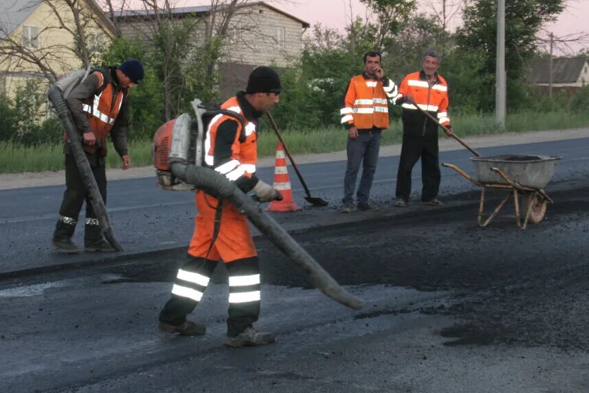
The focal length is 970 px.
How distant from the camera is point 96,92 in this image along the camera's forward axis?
8676 mm

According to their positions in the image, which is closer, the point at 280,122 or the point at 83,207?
the point at 83,207

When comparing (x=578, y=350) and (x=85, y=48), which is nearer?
(x=578, y=350)

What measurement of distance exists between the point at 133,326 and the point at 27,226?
5.36 m

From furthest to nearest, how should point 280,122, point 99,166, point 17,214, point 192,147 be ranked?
point 280,122 → point 17,214 → point 99,166 → point 192,147

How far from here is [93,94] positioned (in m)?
8.66

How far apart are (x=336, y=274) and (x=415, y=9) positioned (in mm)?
32164

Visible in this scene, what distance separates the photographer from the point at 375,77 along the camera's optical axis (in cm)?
1169

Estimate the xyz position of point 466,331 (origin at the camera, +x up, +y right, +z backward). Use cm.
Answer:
(-86, 110, -625)

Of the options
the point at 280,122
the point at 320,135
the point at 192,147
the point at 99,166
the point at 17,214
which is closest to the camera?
the point at 192,147

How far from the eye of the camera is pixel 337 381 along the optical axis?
5120 millimetres

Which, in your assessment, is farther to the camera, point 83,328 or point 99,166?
point 99,166

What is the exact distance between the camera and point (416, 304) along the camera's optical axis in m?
7.05

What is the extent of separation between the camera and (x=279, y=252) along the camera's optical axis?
9227mm

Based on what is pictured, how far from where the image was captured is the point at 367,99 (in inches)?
460

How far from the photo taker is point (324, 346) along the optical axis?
5.85 meters

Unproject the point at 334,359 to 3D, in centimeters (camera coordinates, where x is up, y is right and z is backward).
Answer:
(-93, 23, -556)

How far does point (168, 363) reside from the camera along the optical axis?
5.51 m

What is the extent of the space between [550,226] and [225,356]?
618cm

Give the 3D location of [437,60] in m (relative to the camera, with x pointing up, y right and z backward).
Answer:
(1.67, 1.76, -11.96)

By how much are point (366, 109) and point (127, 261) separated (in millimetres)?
3992

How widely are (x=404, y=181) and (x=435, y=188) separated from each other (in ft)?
1.44

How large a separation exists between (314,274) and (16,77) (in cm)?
4133
